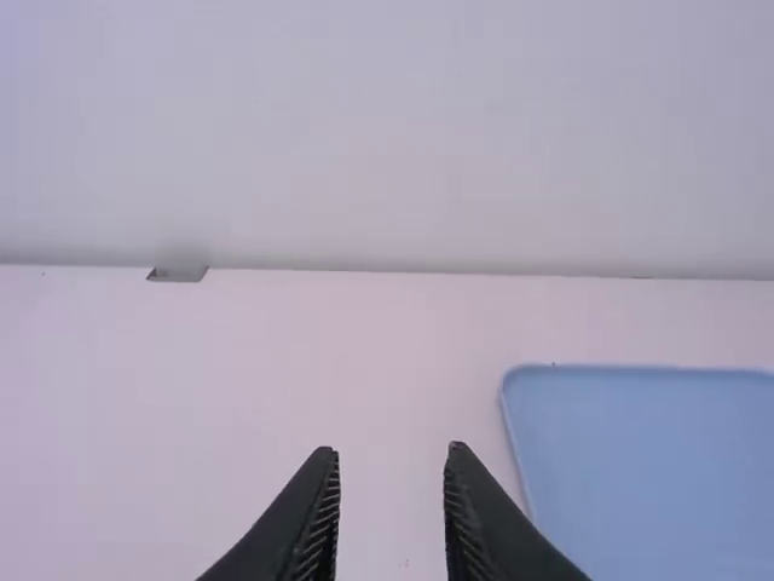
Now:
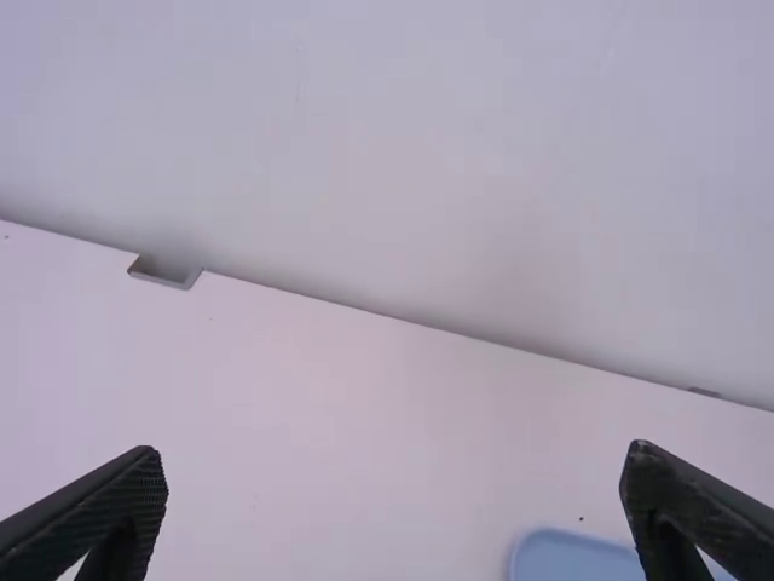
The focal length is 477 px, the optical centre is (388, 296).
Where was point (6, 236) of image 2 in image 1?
[41, 271]
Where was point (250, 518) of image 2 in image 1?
[285, 402]
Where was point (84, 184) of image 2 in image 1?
[100, 216]
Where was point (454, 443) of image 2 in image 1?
[439, 334]
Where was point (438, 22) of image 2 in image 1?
[348, 18]
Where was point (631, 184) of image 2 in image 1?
[517, 105]
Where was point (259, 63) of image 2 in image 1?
[228, 78]
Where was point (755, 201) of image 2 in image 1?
[607, 96]
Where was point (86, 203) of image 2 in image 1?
[103, 234]
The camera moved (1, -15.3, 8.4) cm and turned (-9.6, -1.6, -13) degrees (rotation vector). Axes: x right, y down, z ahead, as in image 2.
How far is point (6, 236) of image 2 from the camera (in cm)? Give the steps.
Same point in image 1: (41, 271)
Lens distortion: small
Without the rotation = (41, 271) rotated by (9.6, 1.6, 13) degrees = (72, 113)
Disparity in y = 113 − 236 = -123 px
Pixels from centre = 113 − 296 = -183 px
Depth = (focal length × move down − pixels from centre × move ahead) / disparity = (477 × (-15.3) − (-183) × 8.4) / (-123) = (-7298.1 − (-1537.2)) / (-123) = -5760.9 / (-123) = 46.8 cm
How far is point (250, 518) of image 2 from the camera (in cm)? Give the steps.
Same point in image 1: (285, 402)
Lens distortion: small
Without the rotation = (285, 402) rotated by (9.6, 1.6, 13) degrees = (289, 297)
Disparity in y = 297 − 518 = -221 px
Pixels from centre = 297 − 296 = 1 px
Depth = (focal length × move down − pixels from centre × move ahead) / disparity = (477 × (-15.3) − 1 × 8.4) / (-221) = (-7298.1 − 8.4) / (-221) = -7306.5 / (-221) = 33.1 cm
